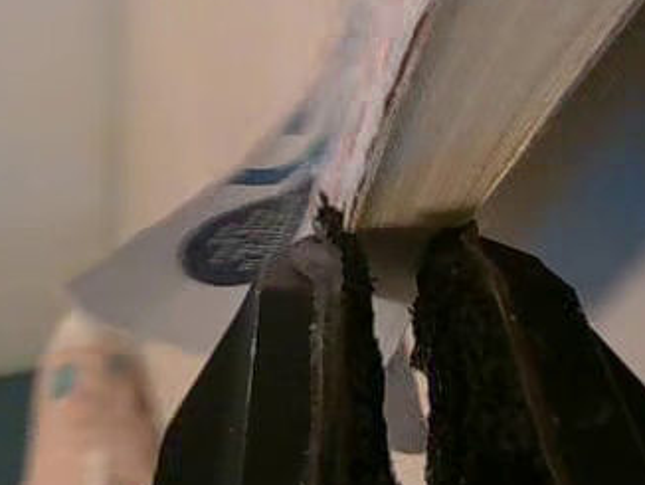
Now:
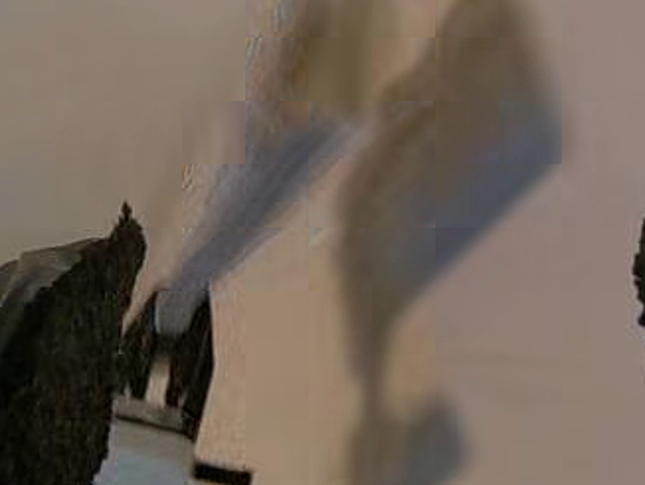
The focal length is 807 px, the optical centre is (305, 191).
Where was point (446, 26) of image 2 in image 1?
out of view
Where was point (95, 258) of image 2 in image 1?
on the gripper
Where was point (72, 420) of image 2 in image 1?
on the gripper
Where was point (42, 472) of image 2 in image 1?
on the gripper
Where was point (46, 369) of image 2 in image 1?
on the gripper
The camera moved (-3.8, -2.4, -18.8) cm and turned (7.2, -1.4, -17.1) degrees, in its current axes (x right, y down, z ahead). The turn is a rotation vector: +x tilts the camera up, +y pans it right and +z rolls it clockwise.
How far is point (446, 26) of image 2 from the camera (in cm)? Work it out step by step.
Same point in image 1: out of view, so can't triangulate
Depth by eye ≈ 37.6 cm
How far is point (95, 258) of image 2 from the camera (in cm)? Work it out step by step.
Same point in image 1: it moves with the camera, so can't triangulate
Depth by eye ≈ 9.0 cm
